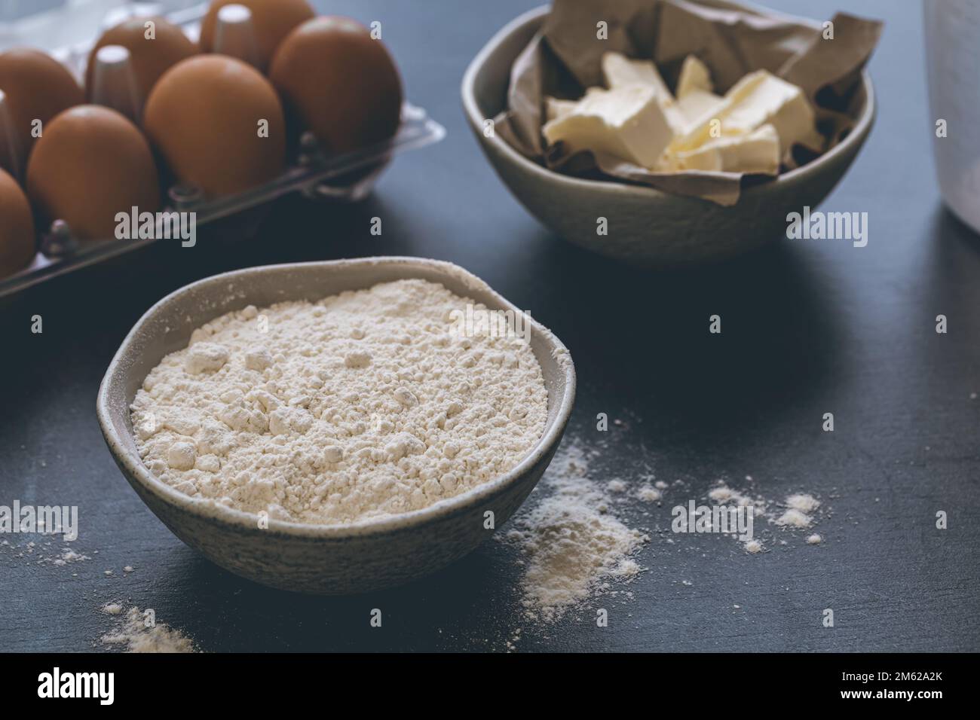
1. What's the end-to-end length of the bowl of flour at <336, 419>? A rough figure will do.
5 inches
2. Find the real distance, not the image one, between the brown egg at <216, 124> and the bowl of flour at <336, 419>. A rough figure will do.
6 inches
3. Tell me how long the speckled bowl rim at <362, 526> is, end to end. A rough figure will do.
5 inches
